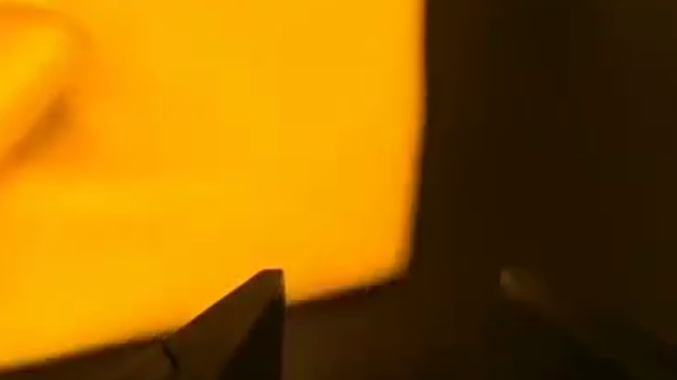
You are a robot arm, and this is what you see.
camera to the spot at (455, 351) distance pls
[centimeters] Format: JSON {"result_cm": 18.3}
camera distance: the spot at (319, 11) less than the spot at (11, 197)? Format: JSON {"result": false}
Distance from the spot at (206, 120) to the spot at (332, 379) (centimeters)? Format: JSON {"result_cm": 10.0}
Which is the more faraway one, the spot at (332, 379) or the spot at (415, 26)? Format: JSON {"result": "spot at (415, 26)"}
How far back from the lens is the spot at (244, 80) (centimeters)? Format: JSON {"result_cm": 21.8}
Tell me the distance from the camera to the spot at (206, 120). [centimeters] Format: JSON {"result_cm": 21.2}
